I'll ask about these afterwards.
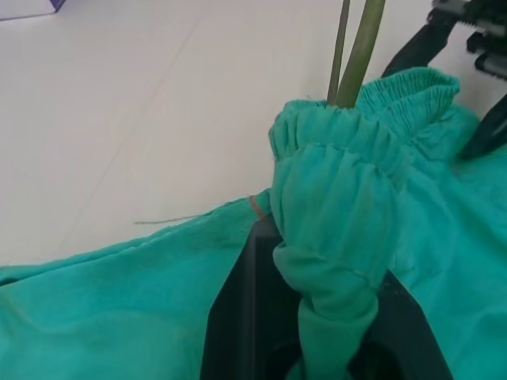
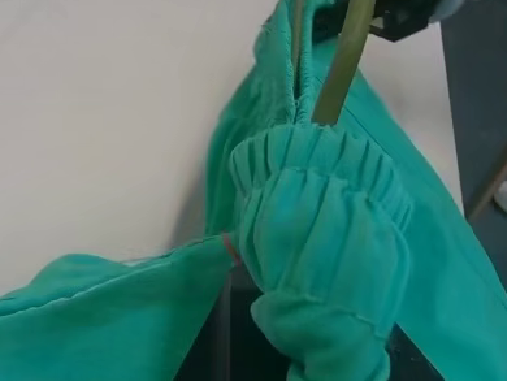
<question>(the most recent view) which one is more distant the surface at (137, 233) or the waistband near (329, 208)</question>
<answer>the surface at (137, 233)</answer>
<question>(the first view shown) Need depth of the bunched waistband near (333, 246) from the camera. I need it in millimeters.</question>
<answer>59 mm</answer>
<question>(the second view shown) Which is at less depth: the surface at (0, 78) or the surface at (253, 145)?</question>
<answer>the surface at (253, 145)</answer>
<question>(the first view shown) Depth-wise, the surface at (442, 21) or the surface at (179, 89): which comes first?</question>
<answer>the surface at (442, 21)</answer>
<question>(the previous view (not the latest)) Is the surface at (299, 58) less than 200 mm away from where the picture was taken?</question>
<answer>no</answer>
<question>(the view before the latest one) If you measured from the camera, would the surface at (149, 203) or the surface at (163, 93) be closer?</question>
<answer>the surface at (149, 203)</answer>
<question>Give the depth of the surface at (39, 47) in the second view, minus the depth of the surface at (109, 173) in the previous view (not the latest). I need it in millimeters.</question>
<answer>83 mm</answer>
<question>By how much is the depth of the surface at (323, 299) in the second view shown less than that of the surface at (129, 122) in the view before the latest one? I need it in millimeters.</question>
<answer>300 mm</answer>
